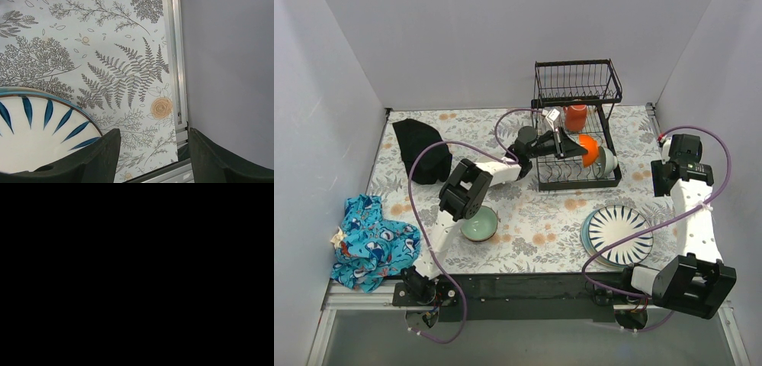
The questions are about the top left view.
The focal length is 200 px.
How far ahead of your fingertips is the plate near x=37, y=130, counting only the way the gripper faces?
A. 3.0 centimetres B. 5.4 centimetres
B
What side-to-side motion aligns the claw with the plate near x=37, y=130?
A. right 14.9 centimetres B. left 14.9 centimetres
B
